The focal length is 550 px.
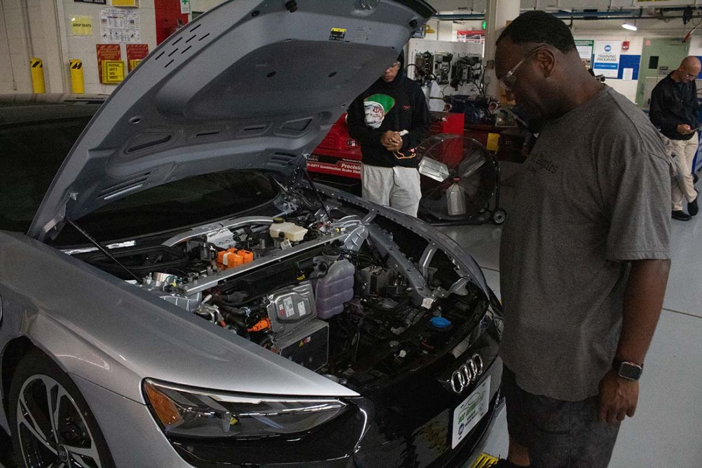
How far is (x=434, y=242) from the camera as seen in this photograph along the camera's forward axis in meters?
2.32

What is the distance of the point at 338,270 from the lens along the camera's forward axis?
2.02 m

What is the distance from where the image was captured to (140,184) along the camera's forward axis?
187 centimetres

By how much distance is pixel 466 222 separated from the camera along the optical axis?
5.03 meters

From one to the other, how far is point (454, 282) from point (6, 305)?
1.50 m

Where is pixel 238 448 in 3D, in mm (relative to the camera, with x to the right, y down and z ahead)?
(-246, 469, 1201)

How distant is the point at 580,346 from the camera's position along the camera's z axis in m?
1.26

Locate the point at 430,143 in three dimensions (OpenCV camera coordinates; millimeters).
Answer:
(641, -731, 4461)

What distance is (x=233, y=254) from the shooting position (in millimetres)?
1892

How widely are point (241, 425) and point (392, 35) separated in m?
1.26

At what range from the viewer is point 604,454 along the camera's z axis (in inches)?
52.6

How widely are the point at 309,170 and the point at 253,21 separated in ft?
13.7

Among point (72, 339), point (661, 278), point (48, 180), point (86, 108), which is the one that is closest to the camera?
point (661, 278)

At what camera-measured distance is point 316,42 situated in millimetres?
1569

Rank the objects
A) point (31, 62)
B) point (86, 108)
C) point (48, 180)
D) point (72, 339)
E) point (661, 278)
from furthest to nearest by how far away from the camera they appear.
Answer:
point (31, 62), point (86, 108), point (48, 180), point (72, 339), point (661, 278)

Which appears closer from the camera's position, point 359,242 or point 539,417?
point 539,417

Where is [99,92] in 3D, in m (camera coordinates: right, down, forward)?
(-2.77, -1.56, 6.07)

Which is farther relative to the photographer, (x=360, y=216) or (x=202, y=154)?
(x=360, y=216)

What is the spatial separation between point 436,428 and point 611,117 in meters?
0.87

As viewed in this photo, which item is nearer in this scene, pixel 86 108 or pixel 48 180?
pixel 48 180

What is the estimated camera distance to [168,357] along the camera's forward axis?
1.25 m

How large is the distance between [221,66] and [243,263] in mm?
698

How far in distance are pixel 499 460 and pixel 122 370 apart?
121 centimetres
